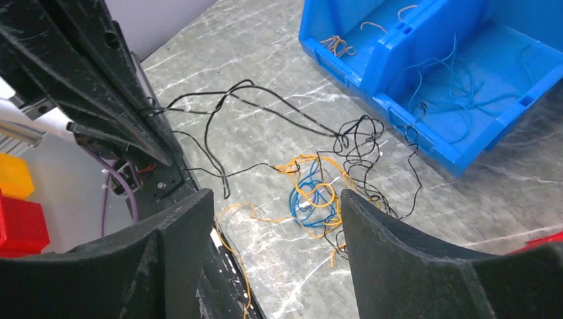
### the blue bin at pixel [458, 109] less than 800 mm from the end effector fingertips
yes

